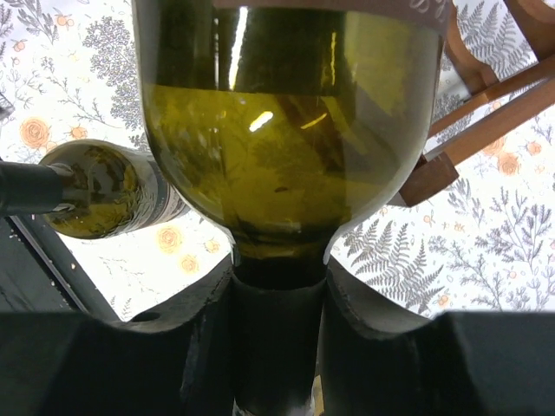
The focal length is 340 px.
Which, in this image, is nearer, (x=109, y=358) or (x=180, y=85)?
(x=109, y=358)

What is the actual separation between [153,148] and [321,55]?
0.169 feet

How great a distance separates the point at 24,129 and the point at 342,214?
49.1 centimetres

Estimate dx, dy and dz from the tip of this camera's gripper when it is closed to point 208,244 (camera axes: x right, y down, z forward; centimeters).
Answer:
(-9.0, 2.3, 28.4)

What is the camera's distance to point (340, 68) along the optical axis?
0.236ft

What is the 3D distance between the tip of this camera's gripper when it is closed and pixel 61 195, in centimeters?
13.7

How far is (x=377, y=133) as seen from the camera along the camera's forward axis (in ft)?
0.263

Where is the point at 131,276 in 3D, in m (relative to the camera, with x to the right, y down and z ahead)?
(-0.193, 0.084, 0.436)

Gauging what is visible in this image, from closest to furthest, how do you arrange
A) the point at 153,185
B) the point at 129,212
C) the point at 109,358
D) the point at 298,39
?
1. the point at 109,358
2. the point at 298,39
3. the point at 129,212
4. the point at 153,185

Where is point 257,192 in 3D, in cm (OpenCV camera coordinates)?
(-0.6, -0.5, 8.2)

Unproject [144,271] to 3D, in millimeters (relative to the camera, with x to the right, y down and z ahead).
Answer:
(-176, 77, 435)

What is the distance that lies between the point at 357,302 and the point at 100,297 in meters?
0.447

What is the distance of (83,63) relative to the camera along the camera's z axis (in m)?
0.421

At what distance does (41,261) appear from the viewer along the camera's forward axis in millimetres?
437

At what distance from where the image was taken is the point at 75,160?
0.217m

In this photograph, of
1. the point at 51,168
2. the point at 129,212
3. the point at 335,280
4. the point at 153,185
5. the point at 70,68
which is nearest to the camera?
the point at 335,280

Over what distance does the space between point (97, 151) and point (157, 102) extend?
175 millimetres

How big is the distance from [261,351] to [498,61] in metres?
0.482

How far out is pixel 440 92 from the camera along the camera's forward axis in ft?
1.390

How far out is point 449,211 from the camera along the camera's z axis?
0.432 m

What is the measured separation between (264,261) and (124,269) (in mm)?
395

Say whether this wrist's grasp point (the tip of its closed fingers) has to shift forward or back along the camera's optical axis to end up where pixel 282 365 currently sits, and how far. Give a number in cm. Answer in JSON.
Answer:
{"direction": "back", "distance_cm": 4.4}

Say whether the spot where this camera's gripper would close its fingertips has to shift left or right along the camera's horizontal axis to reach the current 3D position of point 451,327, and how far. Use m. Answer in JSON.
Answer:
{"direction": "right", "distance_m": 0.019}

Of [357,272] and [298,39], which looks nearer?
[298,39]

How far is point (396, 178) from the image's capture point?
0.090 metres

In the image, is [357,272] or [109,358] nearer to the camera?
[109,358]

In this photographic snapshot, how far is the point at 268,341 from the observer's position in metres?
0.102
